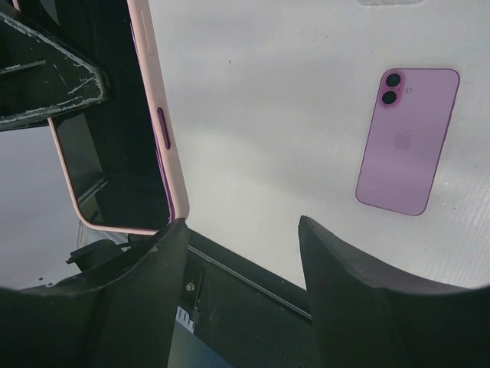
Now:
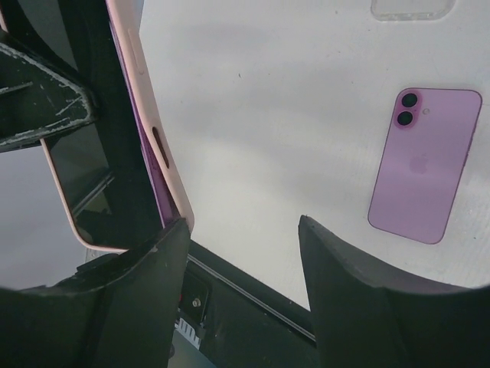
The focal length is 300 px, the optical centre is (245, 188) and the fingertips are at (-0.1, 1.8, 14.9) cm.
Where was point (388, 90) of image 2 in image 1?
[373, 72]
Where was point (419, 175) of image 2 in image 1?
[402, 152]
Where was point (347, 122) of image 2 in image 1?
[334, 104]
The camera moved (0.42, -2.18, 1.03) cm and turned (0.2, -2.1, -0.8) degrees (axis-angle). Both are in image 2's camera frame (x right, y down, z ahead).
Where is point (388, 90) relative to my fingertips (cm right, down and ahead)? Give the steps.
Match in image 1: (373, 72)
Lens distortion: small
Corrected for the turn = (373, 72) rotated by (-0.2, 2.1, 0.8) degrees = (388, 73)
Parallax in y = 73 - 90 = -17 px
Pixels from centre = 73 - 188 = -115 px
Depth = (focal length × move down - pixels from centre × move ahead) / parallax = (300 × (-2.18) - (-115) × 1.03) / (-17) = (-654 - (-118.45)) / (-17) = -535.55 / (-17) = 31.5 cm
Right of the camera = (x - centre x) × depth / focal length = (388 - 245) × 31.5 / 300 = 15.0 cm
Down from the camera = (y - centre y) × depth / focal length = (90 - 188) × 31.5 / 300 = -10.3 cm
From the fingertips = (right, down, depth) - fingertips = (15.0, -10.3, 31.5) - (-0.1, 1.8, 14.9) = (15.1, -12.1, 16.6) cm
Between the fingers? no
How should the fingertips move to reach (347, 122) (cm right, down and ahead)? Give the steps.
Match in image 1: (334, 104)
Lens distortion: small
Corrected for the turn = (334, 104) rotated by (-0.2, 2.1, 0.8) degrees = (347, 105)
Parallax in y = 105 - 122 = -17 px
Pixels from centre = 105 - 188 = -83 px
Depth = (focal length × move down - pixels from centre × move ahead) / parallax = (300 × (-2.18) - (-83) × 1.03) / (-17) = (-654 - (-85.49)) / (-17) = -568.51 / (-17) = 33.4 cm
Right of the camera = (x - centre x) × depth / focal length = (347 - 245) × 33.4 / 300 = 11.4 cm
Down from the camera = (y - centre y) × depth / focal length = (122 - 188) × 33.4 / 300 = -7.3 cm
From the fingertips = (right, down, depth) - fingertips = (11.4, -7.3, 33.4) - (-0.1, 1.8, 14.9) = (11.5, -9.1, 18.5) cm
Between the fingers? no
